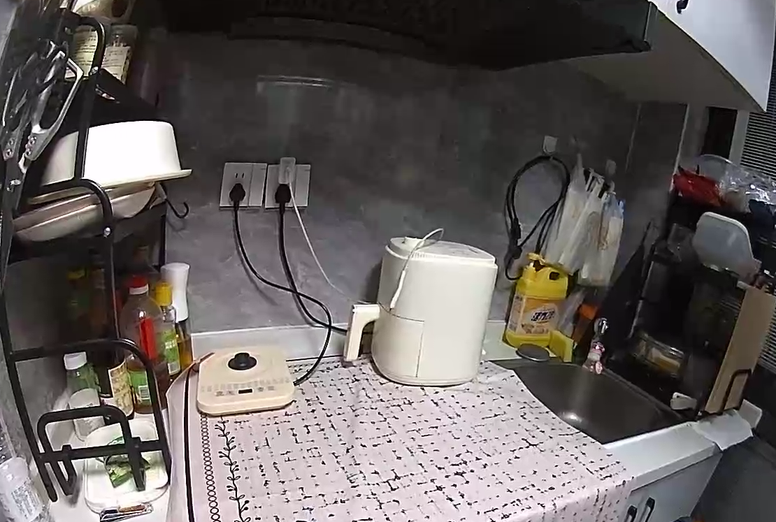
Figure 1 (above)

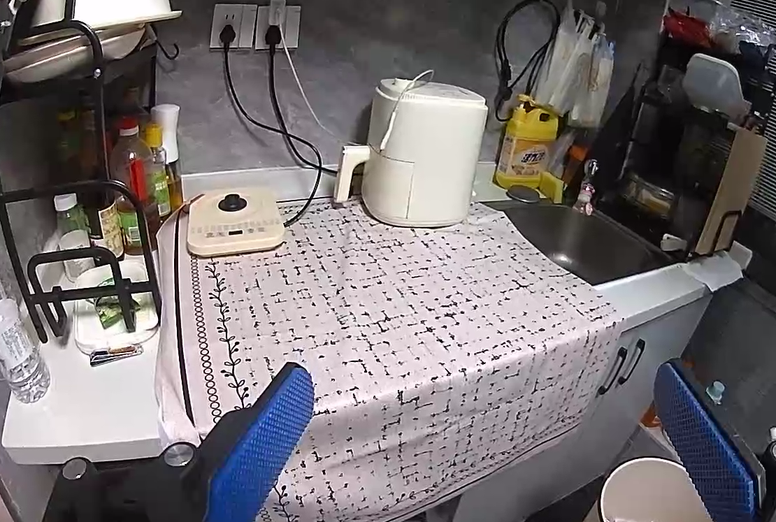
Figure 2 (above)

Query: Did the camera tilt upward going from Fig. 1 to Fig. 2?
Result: no
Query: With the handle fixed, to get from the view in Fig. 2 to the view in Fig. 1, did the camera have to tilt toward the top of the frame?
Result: yes
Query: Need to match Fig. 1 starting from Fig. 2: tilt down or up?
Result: up
